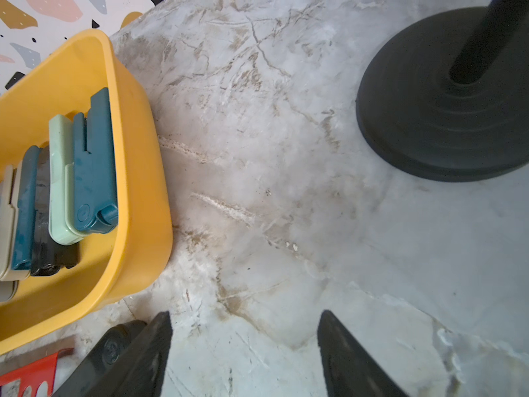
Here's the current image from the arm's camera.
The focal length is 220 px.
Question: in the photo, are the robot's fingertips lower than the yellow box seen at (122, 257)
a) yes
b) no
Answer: a

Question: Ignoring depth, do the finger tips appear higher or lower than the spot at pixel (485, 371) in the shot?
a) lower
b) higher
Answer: b

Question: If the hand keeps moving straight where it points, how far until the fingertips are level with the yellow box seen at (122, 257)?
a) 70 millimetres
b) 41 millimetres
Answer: b

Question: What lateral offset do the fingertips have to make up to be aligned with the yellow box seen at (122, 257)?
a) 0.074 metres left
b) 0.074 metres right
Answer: a

